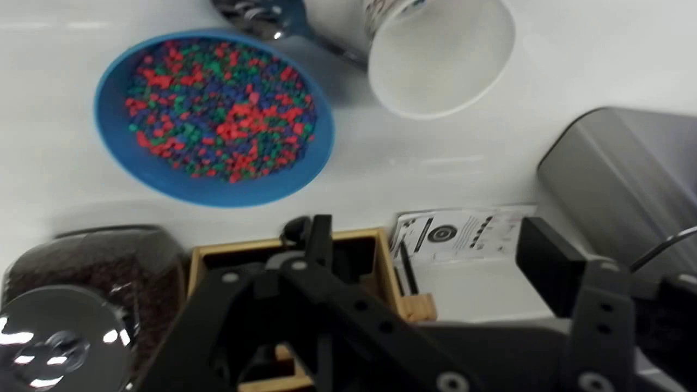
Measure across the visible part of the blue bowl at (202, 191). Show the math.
Actual span ≈ 17.2 cm
Edges: (100, 80), (328, 156)
Span in the image = √((328 - 100)² + (156 - 80)²) = 240 px
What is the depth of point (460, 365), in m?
0.07
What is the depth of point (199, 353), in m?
0.08
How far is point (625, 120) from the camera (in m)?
0.42
